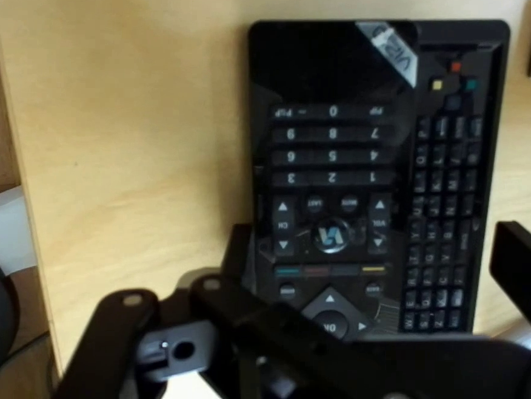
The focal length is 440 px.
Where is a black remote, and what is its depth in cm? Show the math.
Position in the image: (376, 91)
Opposite edges: (252, 177), (489, 181)
Span in the image = sqrt((489 - 252)^2 + (181 - 177)^2) = 237 px
Actual span ≈ 8.5 cm
Depth = focal length * actual span / span in the image = 440 * 8.5 / 237 = 15.8 cm
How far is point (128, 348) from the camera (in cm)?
9.1
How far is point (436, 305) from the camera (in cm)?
17.0
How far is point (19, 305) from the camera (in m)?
0.85
